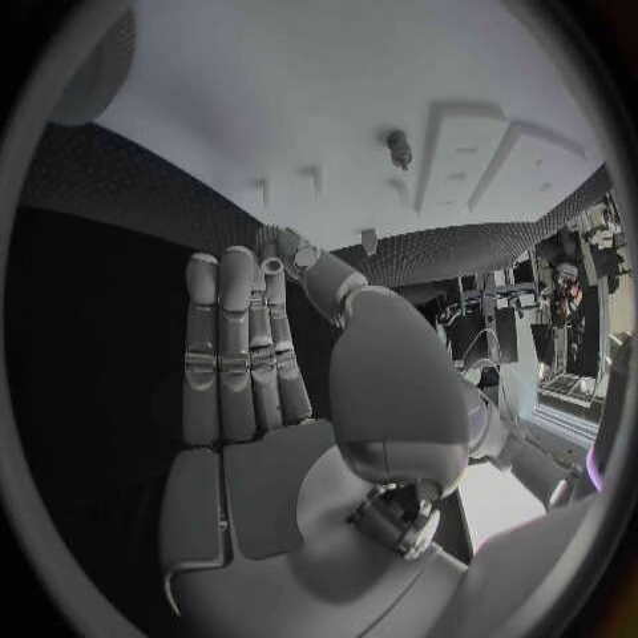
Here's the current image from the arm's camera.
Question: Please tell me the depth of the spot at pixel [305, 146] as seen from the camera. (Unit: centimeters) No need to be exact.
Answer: 10 centimeters

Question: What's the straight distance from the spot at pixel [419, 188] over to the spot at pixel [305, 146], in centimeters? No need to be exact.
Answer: 11 centimeters

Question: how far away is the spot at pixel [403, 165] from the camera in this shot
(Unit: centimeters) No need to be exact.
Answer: 9 centimeters

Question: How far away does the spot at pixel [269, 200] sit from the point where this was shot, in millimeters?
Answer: 120 millimeters

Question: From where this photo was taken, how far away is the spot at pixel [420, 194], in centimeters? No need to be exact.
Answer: 14 centimeters

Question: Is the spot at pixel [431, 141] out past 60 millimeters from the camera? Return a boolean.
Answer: true

